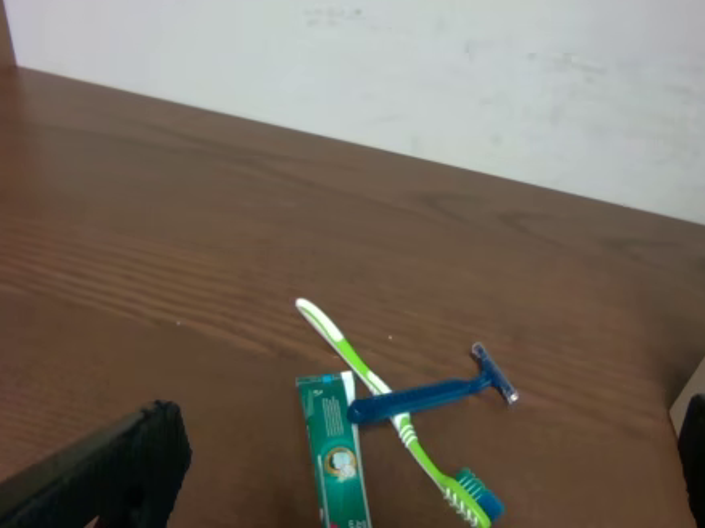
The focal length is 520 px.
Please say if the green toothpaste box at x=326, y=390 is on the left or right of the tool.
left
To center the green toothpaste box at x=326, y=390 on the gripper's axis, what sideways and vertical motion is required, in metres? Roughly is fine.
left: 0.05, down: 0.13
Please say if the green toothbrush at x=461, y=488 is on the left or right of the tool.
right
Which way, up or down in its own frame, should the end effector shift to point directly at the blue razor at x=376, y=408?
down
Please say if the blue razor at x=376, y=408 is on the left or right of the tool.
left
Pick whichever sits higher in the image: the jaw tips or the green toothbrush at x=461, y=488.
the jaw tips
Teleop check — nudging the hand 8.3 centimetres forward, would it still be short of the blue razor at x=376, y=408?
yep
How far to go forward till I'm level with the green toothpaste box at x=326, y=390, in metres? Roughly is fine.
0.16
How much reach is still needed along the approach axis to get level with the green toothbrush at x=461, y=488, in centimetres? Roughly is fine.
11
